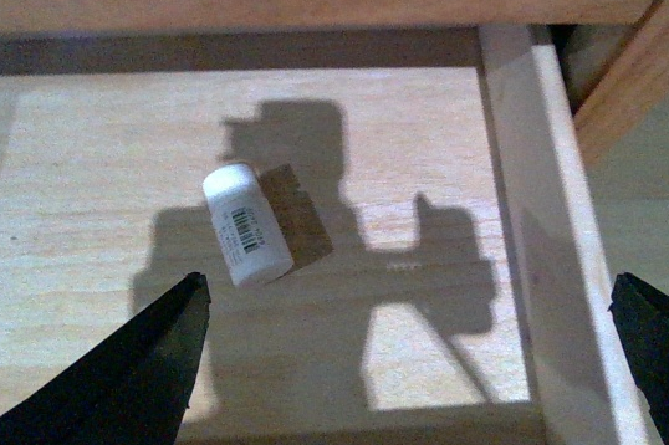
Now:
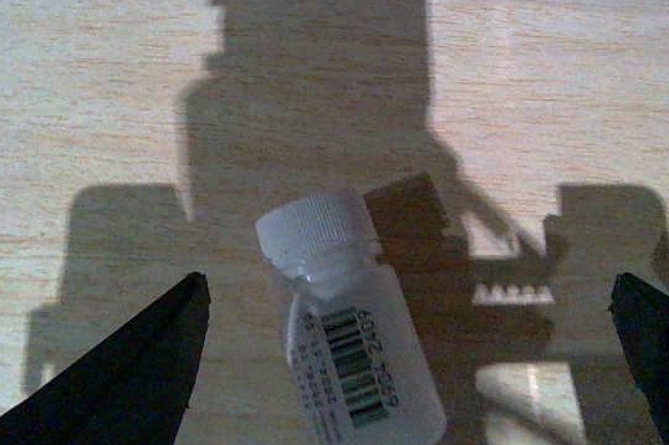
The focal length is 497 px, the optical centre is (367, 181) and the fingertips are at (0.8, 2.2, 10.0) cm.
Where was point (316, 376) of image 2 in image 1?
[229, 237]
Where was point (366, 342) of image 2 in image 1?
[249, 220]
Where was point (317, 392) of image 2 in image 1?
[230, 244]
